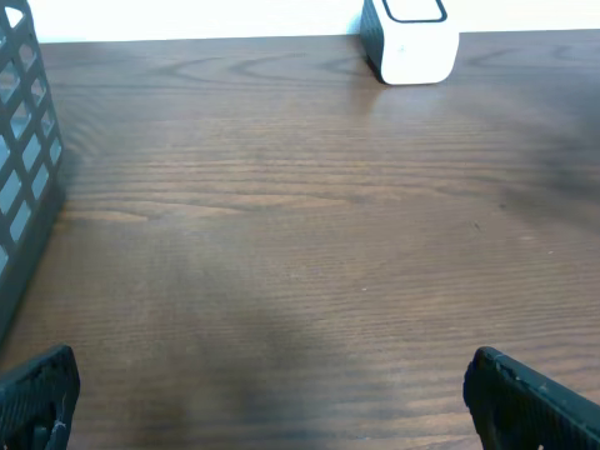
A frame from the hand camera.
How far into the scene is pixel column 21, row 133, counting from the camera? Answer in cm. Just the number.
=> 21.7
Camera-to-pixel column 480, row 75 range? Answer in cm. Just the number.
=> 51.2
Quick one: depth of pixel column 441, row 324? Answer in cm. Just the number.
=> 26.2
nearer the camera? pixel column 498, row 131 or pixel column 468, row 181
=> pixel column 468, row 181
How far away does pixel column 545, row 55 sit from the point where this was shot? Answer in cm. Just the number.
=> 56.7
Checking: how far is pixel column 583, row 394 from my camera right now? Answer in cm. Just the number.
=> 23.9
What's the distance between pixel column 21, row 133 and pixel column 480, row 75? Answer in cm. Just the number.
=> 49.7
